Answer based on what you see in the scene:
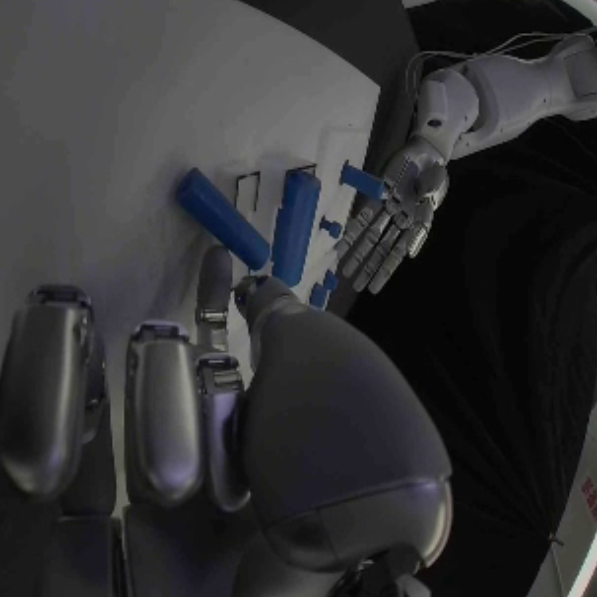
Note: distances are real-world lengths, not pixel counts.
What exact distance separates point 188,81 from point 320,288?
28.0 centimetres

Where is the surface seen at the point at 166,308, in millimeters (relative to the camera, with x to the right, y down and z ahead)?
(-76, 4, 141)

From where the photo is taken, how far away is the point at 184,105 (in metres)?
0.102

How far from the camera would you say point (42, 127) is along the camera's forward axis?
0.177ft

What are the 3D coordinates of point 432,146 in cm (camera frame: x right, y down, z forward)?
(20.2, -17.9, 35.0)

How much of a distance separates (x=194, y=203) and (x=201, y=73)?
0.051 meters

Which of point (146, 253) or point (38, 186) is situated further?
point (146, 253)

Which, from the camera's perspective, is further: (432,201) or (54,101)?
(432,201)

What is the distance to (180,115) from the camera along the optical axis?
0.335ft

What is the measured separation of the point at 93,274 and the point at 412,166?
381mm

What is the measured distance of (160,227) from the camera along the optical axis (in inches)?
4.64

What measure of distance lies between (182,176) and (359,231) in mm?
263

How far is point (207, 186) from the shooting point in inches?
4.71

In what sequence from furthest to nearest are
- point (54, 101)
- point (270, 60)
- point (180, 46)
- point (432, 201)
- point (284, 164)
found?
point (432, 201), point (284, 164), point (270, 60), point (180, 46), point (54, 101)

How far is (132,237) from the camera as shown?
0.106m

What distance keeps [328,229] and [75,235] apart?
0.252 m

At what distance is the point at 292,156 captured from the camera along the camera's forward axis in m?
0.196

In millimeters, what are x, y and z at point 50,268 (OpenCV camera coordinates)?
(-96, -11, 74)

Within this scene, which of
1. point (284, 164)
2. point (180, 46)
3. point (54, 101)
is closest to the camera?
point (54, 101)

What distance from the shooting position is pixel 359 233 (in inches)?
13.58

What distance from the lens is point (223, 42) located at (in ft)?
0.340

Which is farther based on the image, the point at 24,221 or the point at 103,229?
the point at 103,229
